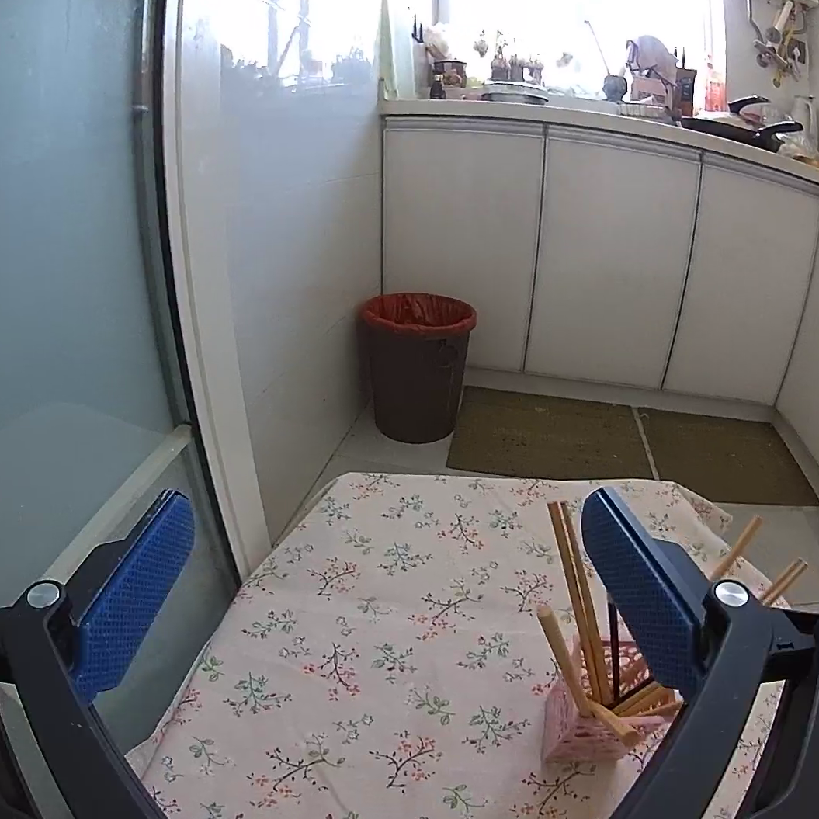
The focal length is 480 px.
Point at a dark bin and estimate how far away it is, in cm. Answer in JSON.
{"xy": [418, 333], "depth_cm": 99.4}
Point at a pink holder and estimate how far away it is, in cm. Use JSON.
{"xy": [569, 739], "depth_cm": 24.2}
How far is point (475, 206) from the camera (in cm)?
112.2
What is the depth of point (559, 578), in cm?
45.2
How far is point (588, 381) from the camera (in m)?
1.251
